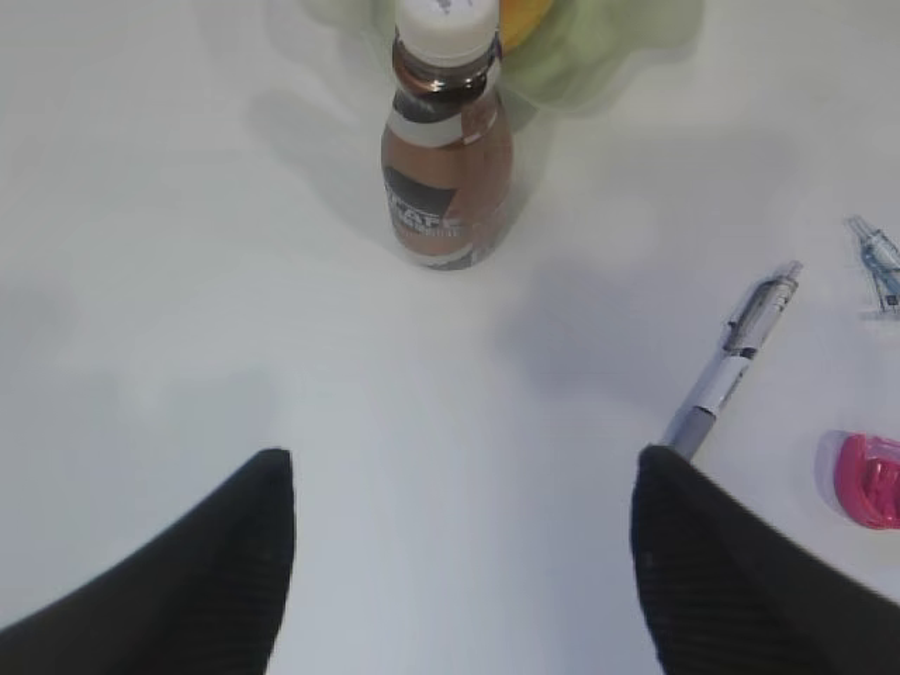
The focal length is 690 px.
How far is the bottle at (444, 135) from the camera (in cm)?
27.5
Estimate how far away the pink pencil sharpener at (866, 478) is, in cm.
31.1
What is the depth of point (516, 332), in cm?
34.9
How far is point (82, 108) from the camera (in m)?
0.390
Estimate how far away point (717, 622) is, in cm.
8.7
